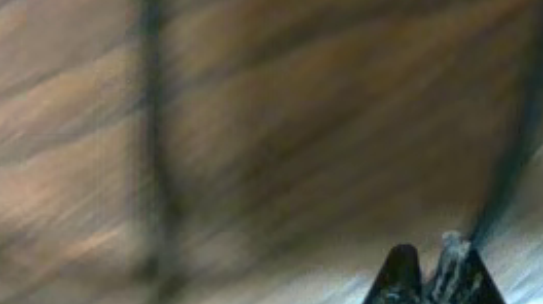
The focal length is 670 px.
depth reading for point (x=206, y=263) ... 0.147 m
distance from point (x=87, y=255) to point (x=428, y=239) ... 0.073 m
point (x=142, y=196) distance from point (x=280, y=3) ... 0.050 m
point (x=87, y=255) distance to camera ... 0.155 m
more remote of point (x=9, y=272) and point (x=280, y=3) ... point (x=9, y=272)
point (x=465, y=134) or point (x=142, y=196) in front ... point (x=465, y=134)
point (x=428, y=239) z distance from camera ... 0.131 m
